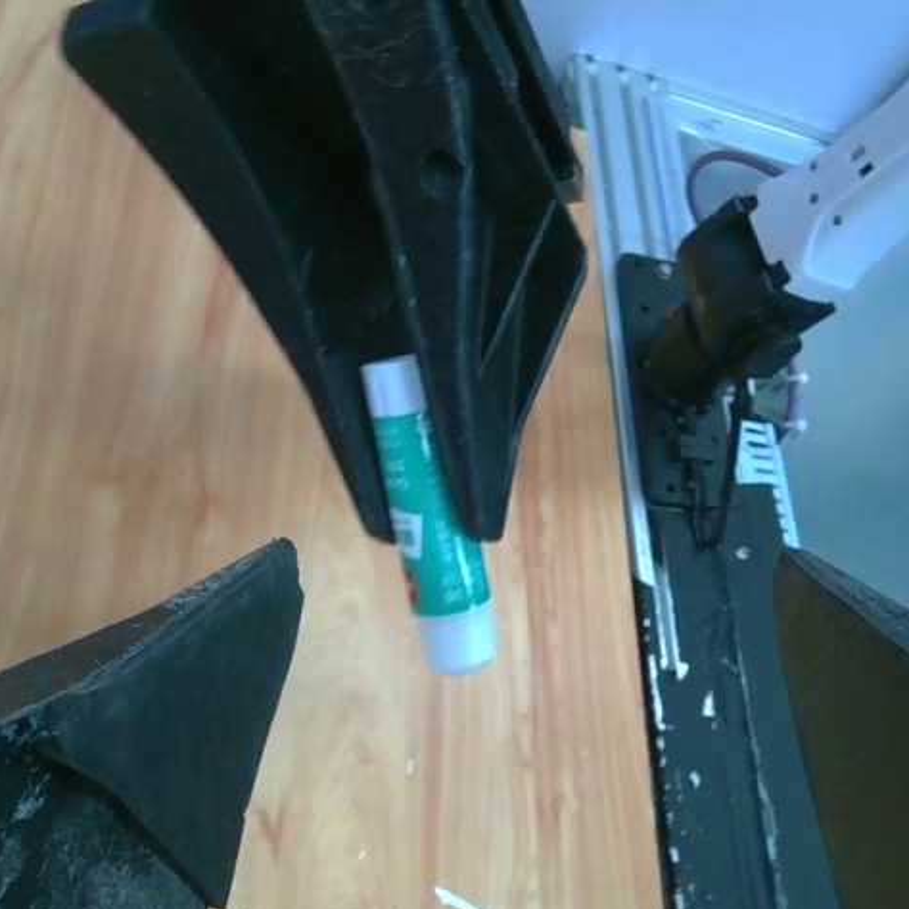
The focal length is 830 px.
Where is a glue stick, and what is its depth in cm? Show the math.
Pixel: (445, 576)
Edges: (395, 359), (467, 671)
Size in pixels = sqrt((467 - 395)^2 + (671 - 359)^2) = 320 px
Physical size ≈ 7.4 cm
Distance from the camera = focal length * physical size / size in pixels = 830 * 7.4 / 320 = 19.2 cm
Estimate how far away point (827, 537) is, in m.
0.586
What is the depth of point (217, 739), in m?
0.110
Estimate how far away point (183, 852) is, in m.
0.100
